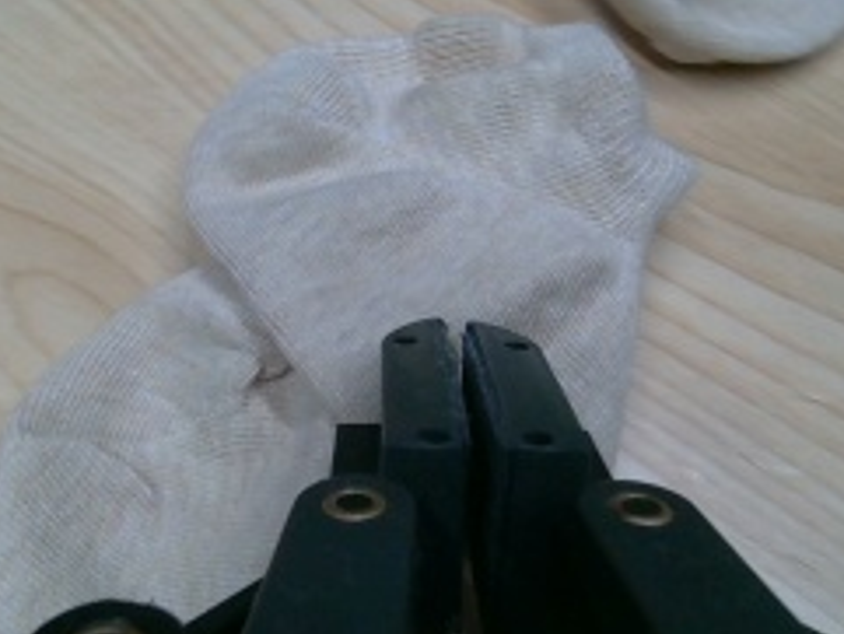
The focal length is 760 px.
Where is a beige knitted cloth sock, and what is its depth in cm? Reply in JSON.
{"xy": [436, 176], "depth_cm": 11.6}
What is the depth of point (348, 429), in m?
0.088
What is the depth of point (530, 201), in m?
0.114
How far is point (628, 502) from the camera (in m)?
0.071
